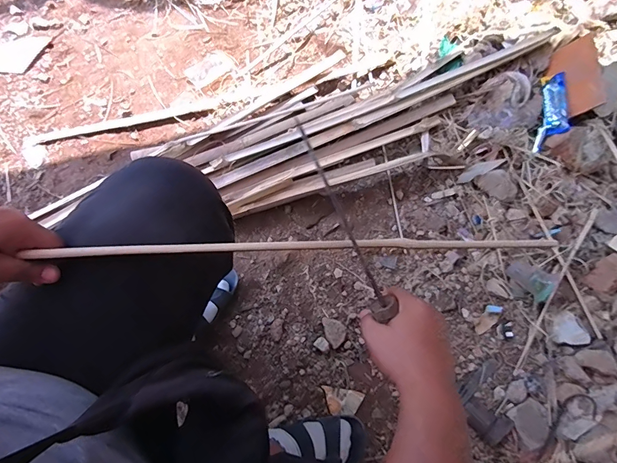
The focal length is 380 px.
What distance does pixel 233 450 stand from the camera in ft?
1.075

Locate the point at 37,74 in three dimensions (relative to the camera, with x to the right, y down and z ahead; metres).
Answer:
(-0.678, -0.390, 0.915)

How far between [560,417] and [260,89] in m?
0.978

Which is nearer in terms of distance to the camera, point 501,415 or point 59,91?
point 501,415

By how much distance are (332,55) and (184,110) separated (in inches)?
15.98

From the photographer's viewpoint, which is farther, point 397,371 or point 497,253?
point 497,253

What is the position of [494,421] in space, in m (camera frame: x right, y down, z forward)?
(0.360, 0.373, 0.743)

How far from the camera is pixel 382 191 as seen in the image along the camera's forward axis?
2.990 feet

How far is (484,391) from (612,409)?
252mm

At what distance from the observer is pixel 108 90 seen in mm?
927

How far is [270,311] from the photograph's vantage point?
0.788 metres

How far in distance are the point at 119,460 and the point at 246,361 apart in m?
0.474

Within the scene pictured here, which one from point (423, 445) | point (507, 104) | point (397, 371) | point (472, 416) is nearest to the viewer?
point (423, 445)

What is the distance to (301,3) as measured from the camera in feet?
3.467

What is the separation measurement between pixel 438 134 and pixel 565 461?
2.392 ft

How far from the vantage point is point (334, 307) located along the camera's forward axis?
81.7 cm

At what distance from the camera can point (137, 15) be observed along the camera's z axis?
1.009 m

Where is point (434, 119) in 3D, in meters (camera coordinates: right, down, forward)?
(0.297, -0.264, 0.933)

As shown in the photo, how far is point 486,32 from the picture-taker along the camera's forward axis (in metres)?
0.999

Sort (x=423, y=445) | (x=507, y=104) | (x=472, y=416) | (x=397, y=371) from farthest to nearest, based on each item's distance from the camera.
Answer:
(x=507, y=104)
(x=472, y=416)
(x=397, y=371)
(x=423, y=445)

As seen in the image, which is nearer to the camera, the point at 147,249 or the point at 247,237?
the point at 147,249

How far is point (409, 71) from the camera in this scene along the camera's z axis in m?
0.991

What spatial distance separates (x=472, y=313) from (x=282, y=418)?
1.524 feet
